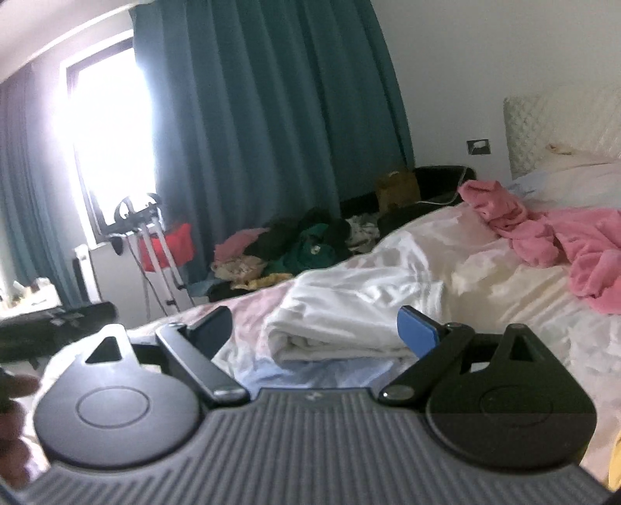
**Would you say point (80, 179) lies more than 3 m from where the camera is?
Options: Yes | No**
No

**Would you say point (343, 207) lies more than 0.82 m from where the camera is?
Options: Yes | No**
Yes

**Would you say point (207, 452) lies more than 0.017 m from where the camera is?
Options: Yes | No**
Yes

